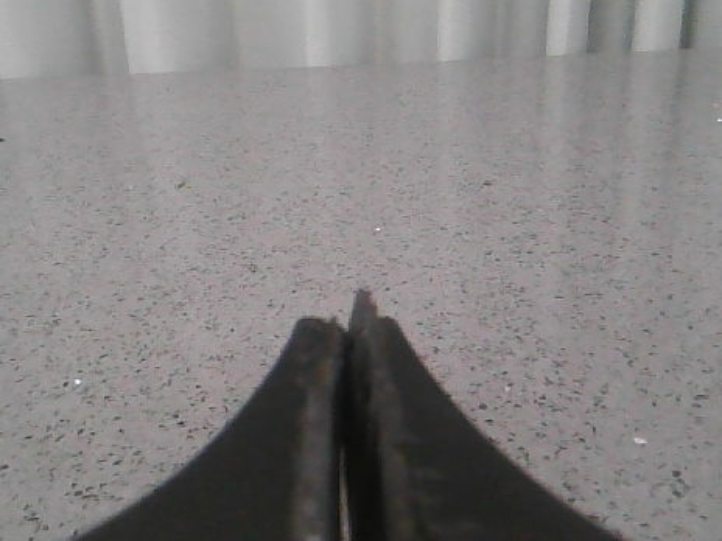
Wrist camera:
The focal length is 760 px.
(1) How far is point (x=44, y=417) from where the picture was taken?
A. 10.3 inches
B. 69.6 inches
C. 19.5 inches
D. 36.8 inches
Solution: A
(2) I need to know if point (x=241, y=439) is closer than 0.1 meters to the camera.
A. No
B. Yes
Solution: B
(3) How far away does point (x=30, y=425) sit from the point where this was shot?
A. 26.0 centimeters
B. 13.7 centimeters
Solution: A
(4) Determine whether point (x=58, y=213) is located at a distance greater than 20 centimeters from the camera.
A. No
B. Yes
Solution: B
